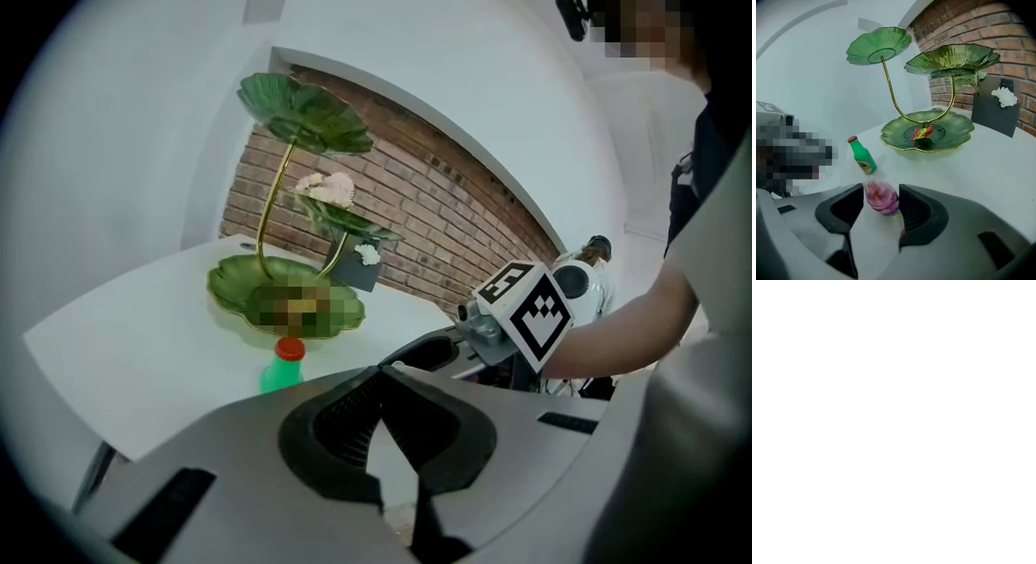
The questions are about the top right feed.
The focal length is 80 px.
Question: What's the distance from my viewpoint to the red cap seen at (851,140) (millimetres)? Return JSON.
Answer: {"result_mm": 138}

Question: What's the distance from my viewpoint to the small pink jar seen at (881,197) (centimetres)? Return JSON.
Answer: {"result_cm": 7.9}

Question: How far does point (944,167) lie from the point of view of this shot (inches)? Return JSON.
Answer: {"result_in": 5.9}

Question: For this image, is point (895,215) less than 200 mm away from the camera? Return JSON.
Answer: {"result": true}

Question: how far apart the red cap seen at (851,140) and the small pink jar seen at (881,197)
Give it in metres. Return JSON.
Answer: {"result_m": 0.109}

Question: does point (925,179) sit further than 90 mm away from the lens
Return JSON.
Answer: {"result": true}

